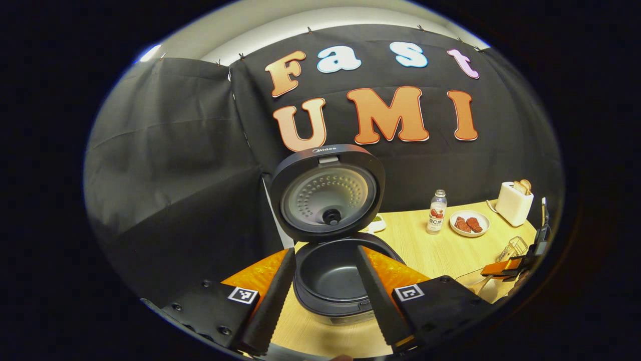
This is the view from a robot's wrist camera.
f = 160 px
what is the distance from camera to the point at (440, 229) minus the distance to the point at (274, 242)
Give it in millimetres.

-686

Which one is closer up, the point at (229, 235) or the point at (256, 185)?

point at (229, 235)

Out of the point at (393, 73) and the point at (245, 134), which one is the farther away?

point at (245, 134)

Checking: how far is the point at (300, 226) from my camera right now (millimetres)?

353

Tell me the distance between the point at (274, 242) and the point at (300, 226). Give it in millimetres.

968

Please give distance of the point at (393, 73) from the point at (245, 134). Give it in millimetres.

974

